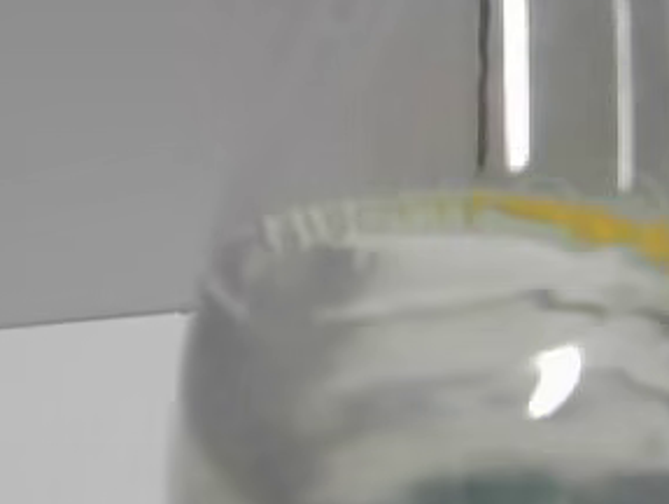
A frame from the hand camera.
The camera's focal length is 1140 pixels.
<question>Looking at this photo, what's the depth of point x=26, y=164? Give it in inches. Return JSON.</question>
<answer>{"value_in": 19.0}</answer>
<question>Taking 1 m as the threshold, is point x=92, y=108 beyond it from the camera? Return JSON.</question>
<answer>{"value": false}</answer>
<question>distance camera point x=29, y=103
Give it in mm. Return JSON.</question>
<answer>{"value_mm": 468}</answer>
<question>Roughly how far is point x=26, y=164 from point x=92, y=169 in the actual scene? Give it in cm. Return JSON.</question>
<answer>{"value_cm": 2.5}</answer>
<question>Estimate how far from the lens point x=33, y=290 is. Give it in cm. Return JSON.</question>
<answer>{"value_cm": 51.6}</answer>
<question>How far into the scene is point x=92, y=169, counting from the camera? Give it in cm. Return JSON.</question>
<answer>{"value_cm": 48.5}</answer>
